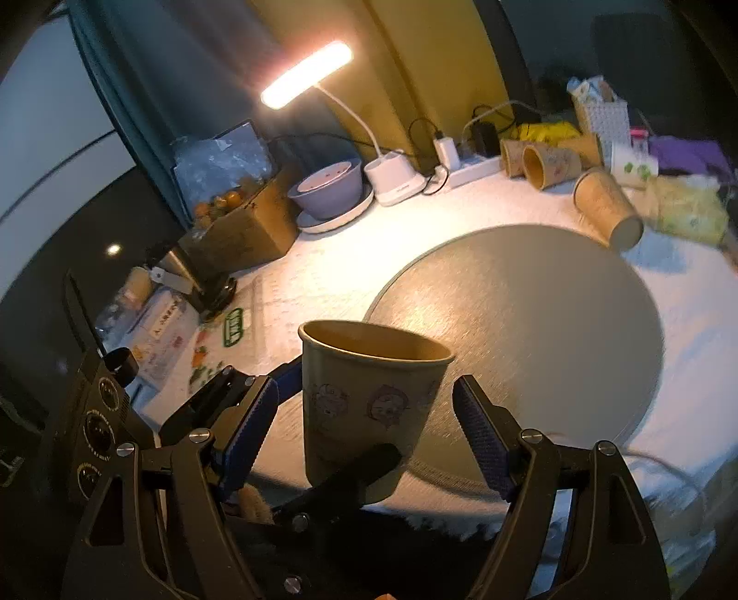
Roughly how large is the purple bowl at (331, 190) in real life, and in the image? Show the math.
Physical size ≈ 13.2 cm
Opposite edges: (300, 207), (361, 176)
Size in pixels = √((361 - 300)² + (207 - 176)²) = 68 px
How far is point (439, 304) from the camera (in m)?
0.291
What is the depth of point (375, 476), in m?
0.093
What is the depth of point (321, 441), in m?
0.107
